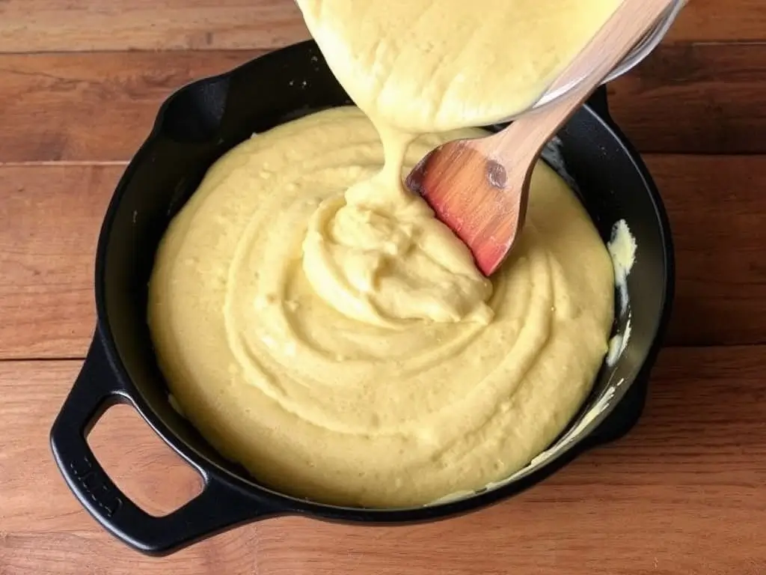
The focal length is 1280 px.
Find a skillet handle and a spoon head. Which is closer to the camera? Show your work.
Skillet handle: at (110, 498), depth ~ 49.9 cm
Spoon head: at (473, 199), depth ~ 58.9 cm
Comparison: 49.9 < 58.9
Closer to the camera: skillet handle
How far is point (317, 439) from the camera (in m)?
0.557
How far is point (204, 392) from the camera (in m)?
0.573
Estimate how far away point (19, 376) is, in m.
0.603
